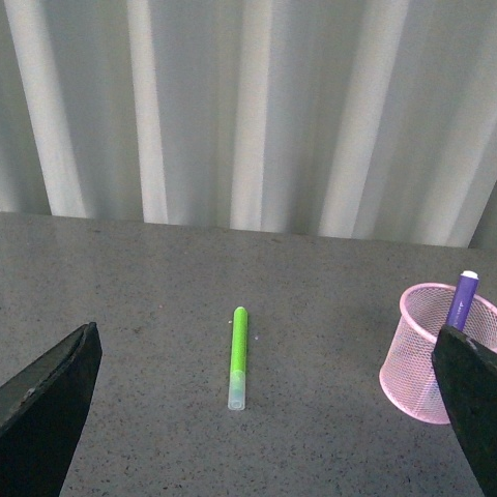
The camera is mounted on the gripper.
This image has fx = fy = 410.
* **jaw tip to the dark purple marker pen at x=466, y=289 distance (cm):** 34.1
